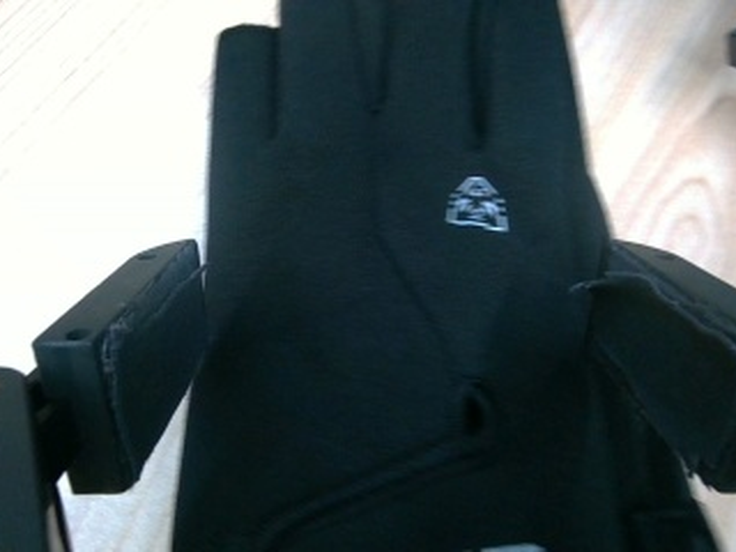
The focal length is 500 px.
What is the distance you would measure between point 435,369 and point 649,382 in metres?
0.045

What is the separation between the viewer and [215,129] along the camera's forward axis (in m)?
0.143

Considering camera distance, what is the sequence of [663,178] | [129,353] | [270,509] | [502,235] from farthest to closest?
[663,178] > [502,235] > [270,509] > [129,353]

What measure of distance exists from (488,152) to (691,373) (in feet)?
0.270

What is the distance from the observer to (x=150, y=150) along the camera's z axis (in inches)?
5.63

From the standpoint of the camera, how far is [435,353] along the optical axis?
11.8 cm

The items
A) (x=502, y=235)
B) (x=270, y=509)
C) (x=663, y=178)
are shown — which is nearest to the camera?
(x=270, y=509)

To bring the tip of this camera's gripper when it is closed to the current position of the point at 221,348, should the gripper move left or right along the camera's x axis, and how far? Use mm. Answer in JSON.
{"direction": "left", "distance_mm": 43}

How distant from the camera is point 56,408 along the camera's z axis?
0.226ft

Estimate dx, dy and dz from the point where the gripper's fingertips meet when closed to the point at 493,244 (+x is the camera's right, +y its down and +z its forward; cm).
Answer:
(2.3, -1.0, 1.6)

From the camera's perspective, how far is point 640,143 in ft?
0.510

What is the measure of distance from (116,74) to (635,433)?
17.1cm

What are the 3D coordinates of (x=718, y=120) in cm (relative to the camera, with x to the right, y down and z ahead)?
(11.3, -5.0, 16.1)

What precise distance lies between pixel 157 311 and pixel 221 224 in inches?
1.98

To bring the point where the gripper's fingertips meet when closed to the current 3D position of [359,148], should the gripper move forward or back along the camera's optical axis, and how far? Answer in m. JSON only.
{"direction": "forward", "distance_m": 0.031}

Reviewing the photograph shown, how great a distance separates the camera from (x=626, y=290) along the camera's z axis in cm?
9.1

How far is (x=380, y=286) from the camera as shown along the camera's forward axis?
0.412 ft

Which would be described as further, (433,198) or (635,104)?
(635,104)

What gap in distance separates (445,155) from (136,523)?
0.394ft

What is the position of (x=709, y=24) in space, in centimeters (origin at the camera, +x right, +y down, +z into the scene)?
(11.9, -8.8, 17.5)

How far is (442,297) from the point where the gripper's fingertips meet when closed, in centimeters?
1.5

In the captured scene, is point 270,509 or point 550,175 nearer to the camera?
point 270,509

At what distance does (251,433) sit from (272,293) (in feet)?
0.111

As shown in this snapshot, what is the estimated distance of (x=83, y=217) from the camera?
0.135 metres

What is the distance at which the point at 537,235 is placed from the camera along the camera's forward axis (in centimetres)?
12.8

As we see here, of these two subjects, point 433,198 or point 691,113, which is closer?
point 433,198

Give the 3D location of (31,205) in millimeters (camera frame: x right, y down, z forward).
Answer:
(-93, -19, 135)
